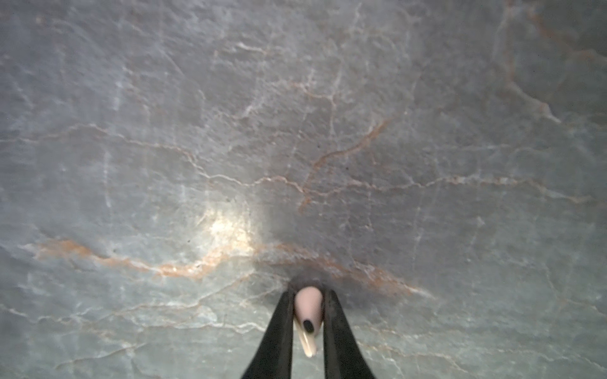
**Question:** Distance of the slate tabletop at (295, 131) from the lens?
A) 142 mm
B) 258 mm
C) 79 mm
D) 466 mm
**Answer:** C)

**Question:** Along the viewing direction, how far away is the loose peach earbud at (306, 309)?
A) 132 mm
B) 198 mm
C) 88 mm
**Answer:** C)

**Question:** Range to the surface at (197, 29)?
A) 148 mm
B) 305 mm
C) 628 mm
D) 72 mm
**Answer:** D)

**Question:** For this image, determine the depth of the surface at (546, 13).
A) 32 mm
B) 68 mm
C) 7 mm
D) 15 mm
**Answer:** B)

